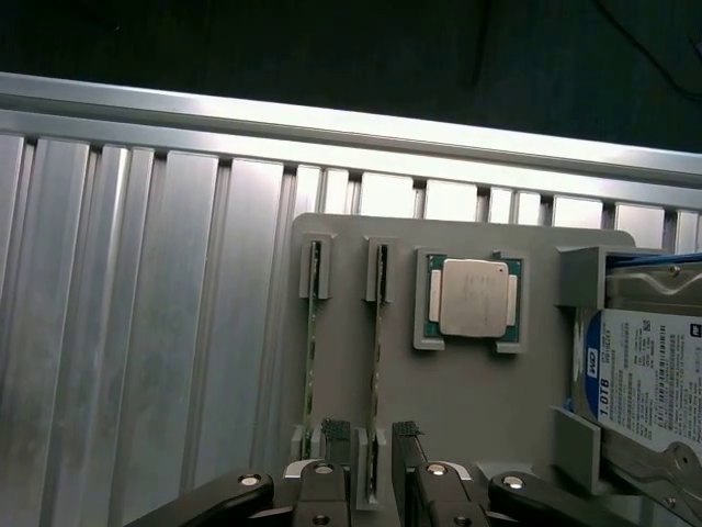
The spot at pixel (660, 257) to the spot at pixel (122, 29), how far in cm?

132.5 cm

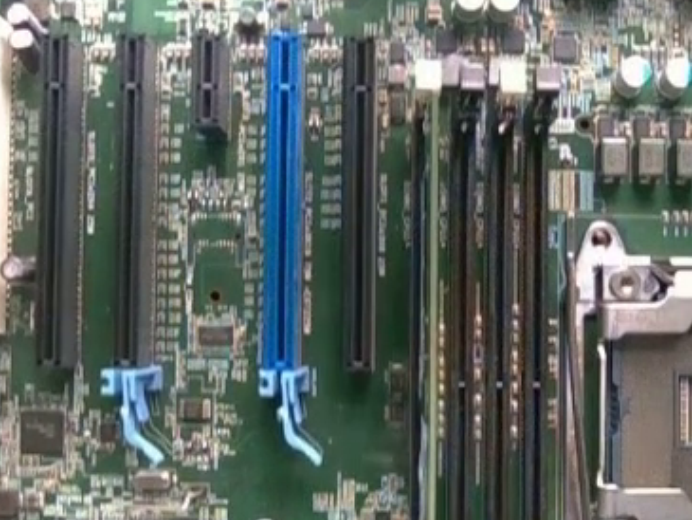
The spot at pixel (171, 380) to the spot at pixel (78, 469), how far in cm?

3.5 cm

